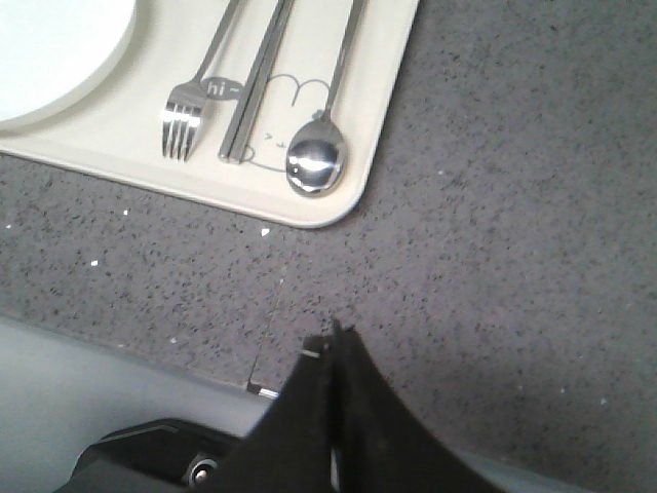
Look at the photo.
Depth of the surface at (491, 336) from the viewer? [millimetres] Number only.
273
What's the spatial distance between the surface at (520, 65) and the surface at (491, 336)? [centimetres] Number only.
18.1
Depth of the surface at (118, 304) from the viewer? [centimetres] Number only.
29.3
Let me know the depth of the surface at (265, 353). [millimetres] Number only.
278
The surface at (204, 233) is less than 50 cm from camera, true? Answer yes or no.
Yes
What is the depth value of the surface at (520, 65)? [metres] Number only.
0.335
